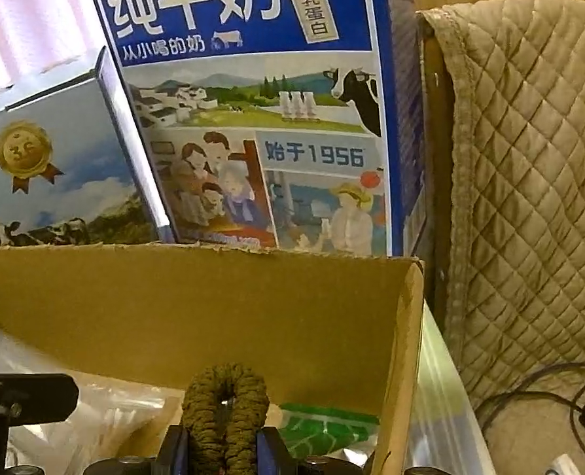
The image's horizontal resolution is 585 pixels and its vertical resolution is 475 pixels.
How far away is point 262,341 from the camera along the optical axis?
0.268m

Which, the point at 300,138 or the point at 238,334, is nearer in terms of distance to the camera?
the point at 238,334

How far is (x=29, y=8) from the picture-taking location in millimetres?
1054

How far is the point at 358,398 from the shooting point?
0.274 metres

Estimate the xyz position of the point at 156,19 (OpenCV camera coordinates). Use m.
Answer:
(-0.094, -0.167, 0.331)

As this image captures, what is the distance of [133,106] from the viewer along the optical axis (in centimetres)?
39.2

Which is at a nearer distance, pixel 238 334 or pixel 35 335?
pixel 238 334

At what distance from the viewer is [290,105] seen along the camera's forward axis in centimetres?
33.4

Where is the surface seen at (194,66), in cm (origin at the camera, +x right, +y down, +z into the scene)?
(-6.8, -12.9, 34.5)

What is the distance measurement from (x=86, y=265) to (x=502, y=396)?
1.911ft

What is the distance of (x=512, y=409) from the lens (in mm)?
627

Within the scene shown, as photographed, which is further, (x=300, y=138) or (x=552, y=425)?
(x=552, y=425)

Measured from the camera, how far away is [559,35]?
15.78 inches

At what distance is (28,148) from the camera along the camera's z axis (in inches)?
12.77

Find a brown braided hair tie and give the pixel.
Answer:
[226, 433]

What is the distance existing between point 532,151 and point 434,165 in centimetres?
10.7

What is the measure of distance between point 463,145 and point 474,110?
3.5cm

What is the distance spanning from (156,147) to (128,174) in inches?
2.25

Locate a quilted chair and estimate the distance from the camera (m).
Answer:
[570, 182], 0.455 m
